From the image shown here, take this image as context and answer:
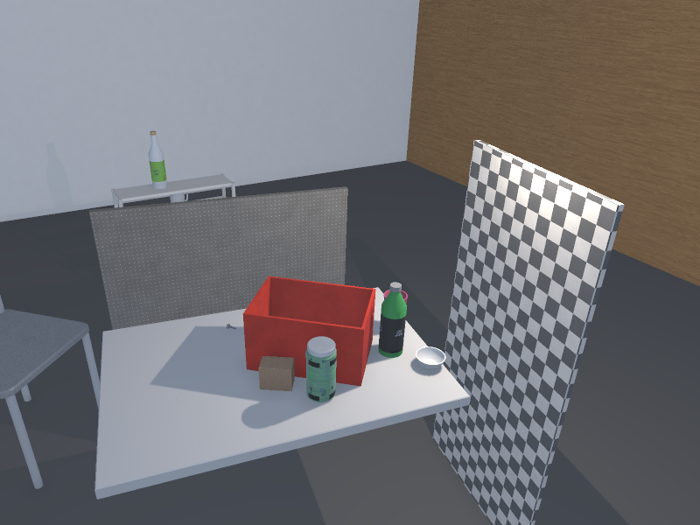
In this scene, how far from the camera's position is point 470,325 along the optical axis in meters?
1.864

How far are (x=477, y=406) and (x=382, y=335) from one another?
2.151 ft

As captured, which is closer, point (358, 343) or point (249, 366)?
point (358, 343)

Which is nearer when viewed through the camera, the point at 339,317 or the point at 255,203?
the point at 339,317

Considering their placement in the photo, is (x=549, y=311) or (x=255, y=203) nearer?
(x=549, y=311)

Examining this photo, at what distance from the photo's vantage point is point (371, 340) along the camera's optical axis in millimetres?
1492

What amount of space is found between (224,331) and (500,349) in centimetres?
85.9

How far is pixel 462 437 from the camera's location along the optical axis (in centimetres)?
202.2

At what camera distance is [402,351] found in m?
1.471

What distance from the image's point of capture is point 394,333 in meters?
1.422

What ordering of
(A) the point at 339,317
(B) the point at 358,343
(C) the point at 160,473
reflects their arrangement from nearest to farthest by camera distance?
(C) the point at 160,473, (B) the point at 358,343, (A) the point at 339,317

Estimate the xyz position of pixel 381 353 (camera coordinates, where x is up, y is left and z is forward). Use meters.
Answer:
(-0.249, -0.085, 1.469)

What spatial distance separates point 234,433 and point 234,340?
356mm

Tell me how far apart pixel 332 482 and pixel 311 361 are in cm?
101.2

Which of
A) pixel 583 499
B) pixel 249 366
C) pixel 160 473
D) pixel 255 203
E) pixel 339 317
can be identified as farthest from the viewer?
pixel 583 499

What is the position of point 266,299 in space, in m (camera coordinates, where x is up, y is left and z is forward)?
(-0.102, 0.229, 1.472)

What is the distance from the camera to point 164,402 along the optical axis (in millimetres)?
1274

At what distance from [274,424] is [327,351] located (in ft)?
0.673

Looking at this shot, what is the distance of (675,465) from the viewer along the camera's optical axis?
2182mm

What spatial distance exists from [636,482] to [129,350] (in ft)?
6.335

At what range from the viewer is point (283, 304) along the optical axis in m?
1.517

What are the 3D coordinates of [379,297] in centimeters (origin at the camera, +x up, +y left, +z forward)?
(-11.2, -9.5, 174.4)

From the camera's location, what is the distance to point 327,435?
121.2cm
